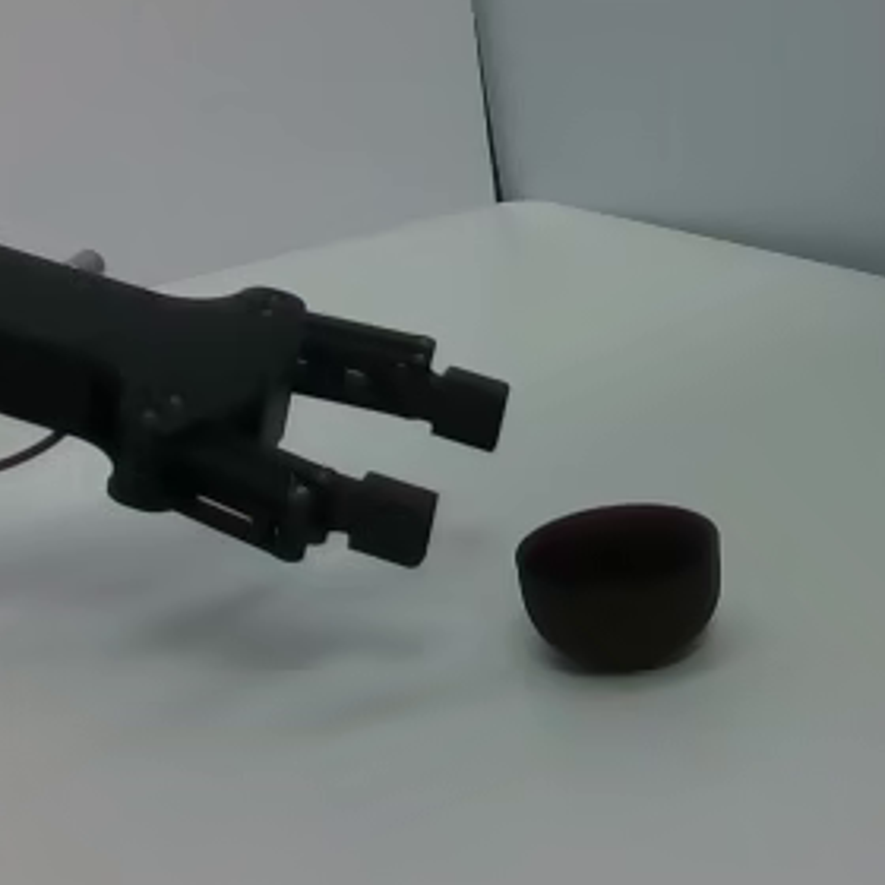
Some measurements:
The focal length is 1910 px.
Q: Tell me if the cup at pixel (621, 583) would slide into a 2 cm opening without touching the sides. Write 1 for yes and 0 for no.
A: 0
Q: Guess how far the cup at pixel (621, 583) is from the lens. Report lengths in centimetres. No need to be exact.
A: 46
